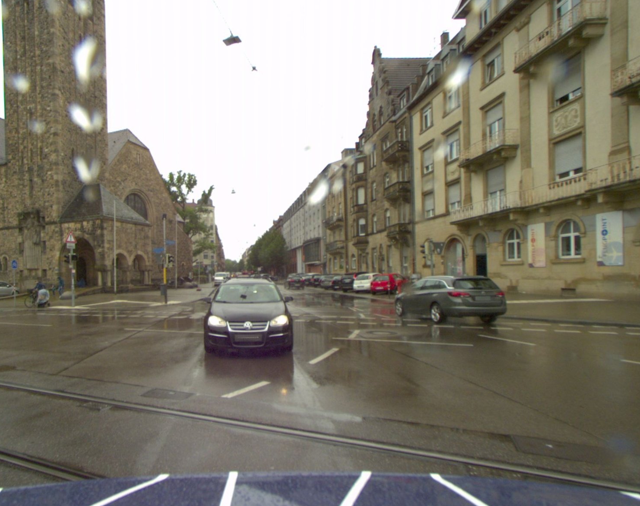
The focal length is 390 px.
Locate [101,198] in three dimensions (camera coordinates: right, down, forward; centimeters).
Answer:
(-2041, -512, 3339)

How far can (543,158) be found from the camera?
910 inches

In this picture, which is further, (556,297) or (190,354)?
(556,297)

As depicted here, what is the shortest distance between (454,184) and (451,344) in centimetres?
2037

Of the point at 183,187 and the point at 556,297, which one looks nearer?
the point at 556,297

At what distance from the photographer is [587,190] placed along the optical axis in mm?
20609

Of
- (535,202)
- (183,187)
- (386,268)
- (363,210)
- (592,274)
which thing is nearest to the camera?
(592,274)

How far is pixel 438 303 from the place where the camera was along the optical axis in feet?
42.8

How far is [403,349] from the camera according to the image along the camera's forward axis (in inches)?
373

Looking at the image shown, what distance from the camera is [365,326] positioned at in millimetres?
13355

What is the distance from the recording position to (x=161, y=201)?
51352mm

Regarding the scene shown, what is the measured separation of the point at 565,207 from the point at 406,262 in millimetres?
17891

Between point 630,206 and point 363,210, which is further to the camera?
point 363,210

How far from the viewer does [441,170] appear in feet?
107

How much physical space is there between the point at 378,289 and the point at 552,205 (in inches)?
426

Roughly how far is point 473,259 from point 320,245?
4315cm

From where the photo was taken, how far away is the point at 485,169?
89.9 ft

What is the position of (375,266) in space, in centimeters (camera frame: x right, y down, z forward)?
(545, 163, 4591)

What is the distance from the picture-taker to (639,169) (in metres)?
18.5

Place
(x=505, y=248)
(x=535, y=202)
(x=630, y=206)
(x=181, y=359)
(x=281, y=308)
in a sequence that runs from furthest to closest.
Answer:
(x=505, y=248), (x=535, y=202), (x=630, y=206), (x=281, y=308), (x=181, y=359)

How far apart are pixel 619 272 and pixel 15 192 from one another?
44363 millimetres

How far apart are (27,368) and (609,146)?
22.6 m

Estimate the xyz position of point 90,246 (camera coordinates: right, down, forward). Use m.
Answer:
(-22.97, -0.78, 35.21)
